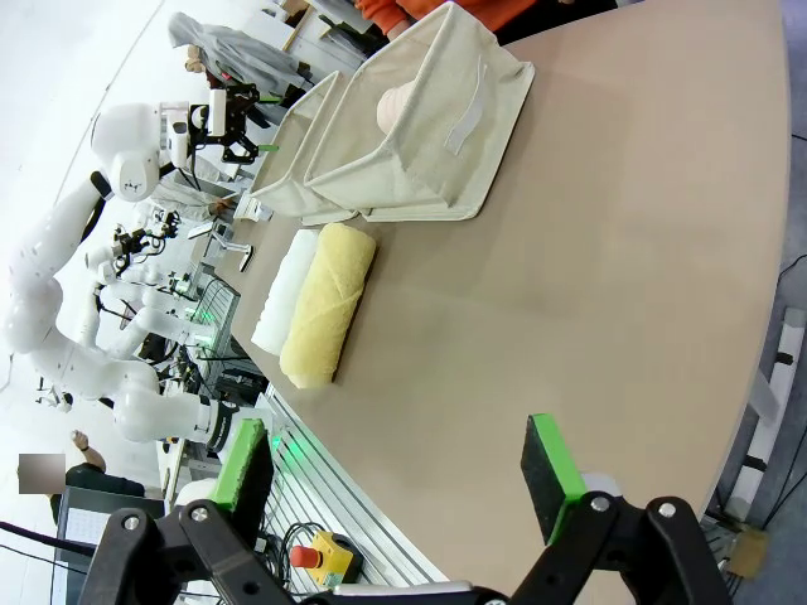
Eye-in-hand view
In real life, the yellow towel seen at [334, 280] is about 22.1 centimeters long.
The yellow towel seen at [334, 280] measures 7.5 centimeters across.
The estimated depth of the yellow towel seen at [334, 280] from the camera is 59.1 centimeters.
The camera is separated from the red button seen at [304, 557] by 62.9 centimeters.
